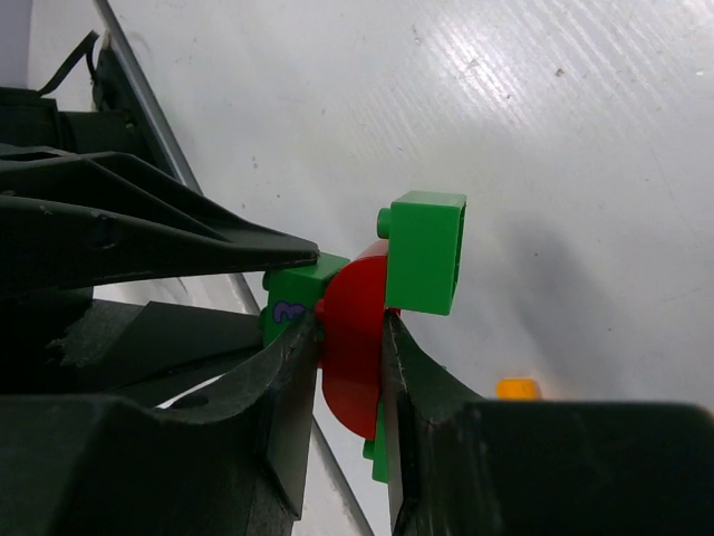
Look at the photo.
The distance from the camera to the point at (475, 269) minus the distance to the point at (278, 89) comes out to -0.07 metres.
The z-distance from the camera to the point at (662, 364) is 0.18 metres.
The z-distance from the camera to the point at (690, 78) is 0.15 metres.
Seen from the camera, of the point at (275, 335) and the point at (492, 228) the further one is the point at (492, 228).
